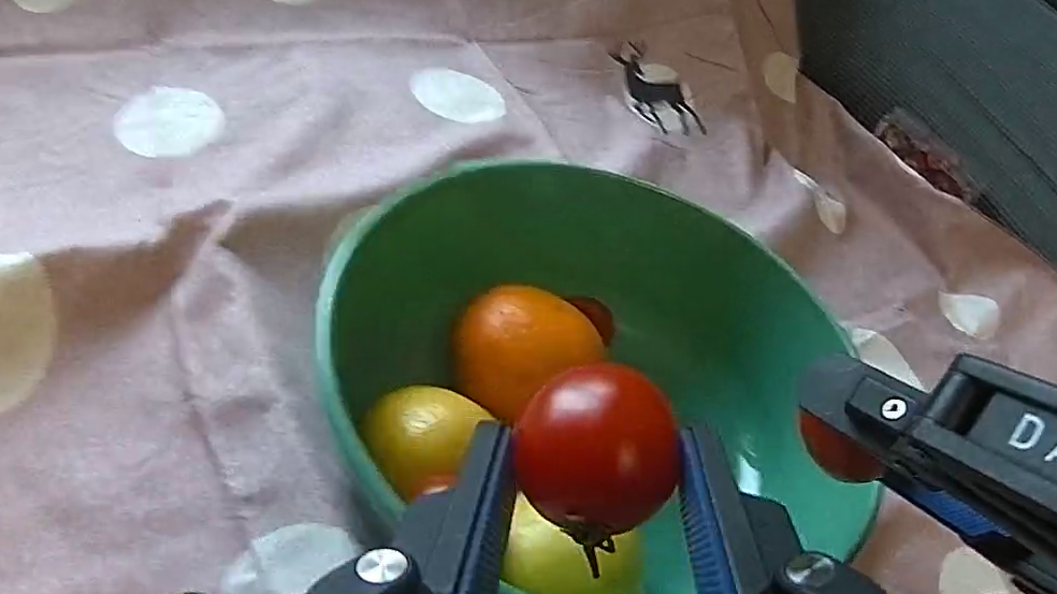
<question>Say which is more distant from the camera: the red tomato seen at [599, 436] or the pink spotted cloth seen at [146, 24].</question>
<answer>The pink spotted cloth, I'd say.</answer>
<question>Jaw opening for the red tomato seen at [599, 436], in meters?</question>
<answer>I'd estimate 0.030 meters.</answer>
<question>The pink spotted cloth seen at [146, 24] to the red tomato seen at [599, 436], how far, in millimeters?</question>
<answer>roughly 432 millimeters</answer>
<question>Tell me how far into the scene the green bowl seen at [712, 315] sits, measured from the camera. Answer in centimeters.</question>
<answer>I'd estimate 30.0 centimeters.</answer>
